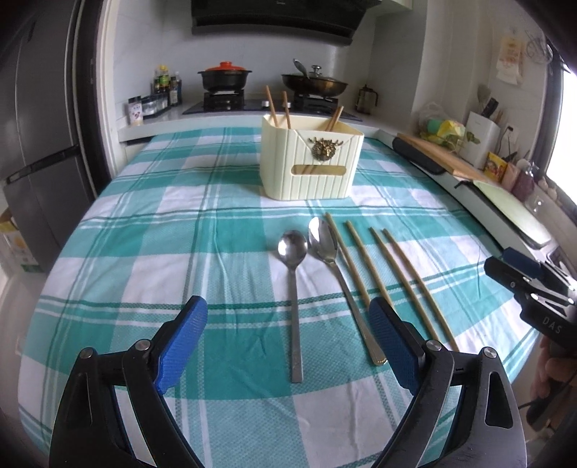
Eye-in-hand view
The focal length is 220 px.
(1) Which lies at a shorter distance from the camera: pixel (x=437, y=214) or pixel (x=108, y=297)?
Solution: pixel (x=108, y=297)
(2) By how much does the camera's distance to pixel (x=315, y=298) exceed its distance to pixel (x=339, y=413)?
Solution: 9.2 cm
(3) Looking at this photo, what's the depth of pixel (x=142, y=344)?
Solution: 6.6 cm
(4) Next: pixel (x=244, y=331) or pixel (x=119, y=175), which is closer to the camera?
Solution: pixel (x=244, y=331)
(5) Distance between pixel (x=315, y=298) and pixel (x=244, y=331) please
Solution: 8.3 cm
